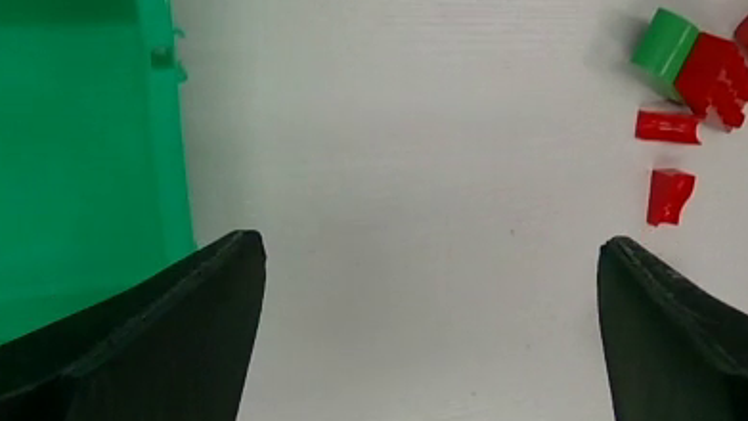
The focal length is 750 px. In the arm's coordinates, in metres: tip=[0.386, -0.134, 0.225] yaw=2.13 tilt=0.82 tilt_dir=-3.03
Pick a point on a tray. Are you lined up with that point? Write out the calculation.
Tray: at (2, 134)
Going straight down, the gripper lands at: (248, 132)
Error right in the picture: about -0.095 m
Error up in the picture: about 0.003 m
Picture right, in the arm's axes = (cos(yaw), sin(yaw)) = (cos(2.13), sin(2.13)) = (-0.531, 0.848)
Picture up, in the arm's axes = (-sin(yaw), cos(yaw)) = (-0.848, -0.531)
Move = error right * picture right + error up * picture up = -0.095 * (-0.531, 0.848) + 0.003 * (-0.848, -0.531) = (0.048, -0.082) m
Goal = tip + move = (0.386, -0.134) + (0.048, -0.082) = (0.434, -0.216) m
Distance to move = sqrt(0.048^2 + (-0.082)^2) = 0.095 m
Lined up (within 0.02 m)? 0.095 >= 0.02, so no
